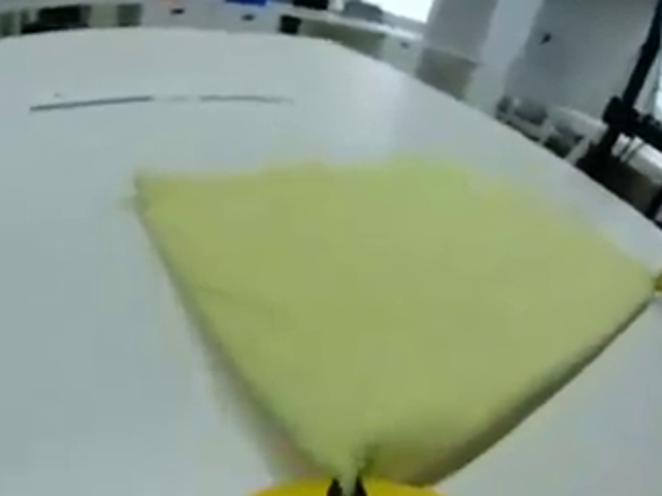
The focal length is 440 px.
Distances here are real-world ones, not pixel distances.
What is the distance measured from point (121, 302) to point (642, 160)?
2101mm

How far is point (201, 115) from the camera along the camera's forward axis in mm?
377

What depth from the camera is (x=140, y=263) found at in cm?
19.0

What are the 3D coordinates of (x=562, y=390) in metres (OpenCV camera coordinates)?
(0.113, 0.067, 0.182)

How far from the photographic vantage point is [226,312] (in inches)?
6.83

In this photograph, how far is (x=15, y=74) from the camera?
1.387ft

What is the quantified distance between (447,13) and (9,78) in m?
4.425

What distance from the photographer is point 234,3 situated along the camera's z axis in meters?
2.263

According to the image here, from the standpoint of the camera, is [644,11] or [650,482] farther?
[644,11]

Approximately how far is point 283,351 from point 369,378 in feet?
0.112

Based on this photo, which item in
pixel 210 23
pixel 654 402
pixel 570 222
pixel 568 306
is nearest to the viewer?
pixel 654 402

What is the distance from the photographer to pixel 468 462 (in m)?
0.138

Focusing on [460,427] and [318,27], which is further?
[318,27]

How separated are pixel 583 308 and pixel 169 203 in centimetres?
26.4

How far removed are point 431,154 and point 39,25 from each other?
15.941ft

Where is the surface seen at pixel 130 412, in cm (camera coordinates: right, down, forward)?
(-6.7, 5.3, 12.6)

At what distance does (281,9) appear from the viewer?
95.38 inches

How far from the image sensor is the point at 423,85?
0.839 m

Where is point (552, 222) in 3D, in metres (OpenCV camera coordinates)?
(0.200, -0.027, 0.360)

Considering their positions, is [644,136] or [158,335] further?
[644,136]

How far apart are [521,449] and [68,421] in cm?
16.8

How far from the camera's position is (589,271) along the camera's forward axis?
0.296 meters

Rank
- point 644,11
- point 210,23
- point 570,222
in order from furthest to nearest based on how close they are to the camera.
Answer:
point 644,11 → point 210,23 → point 570,222
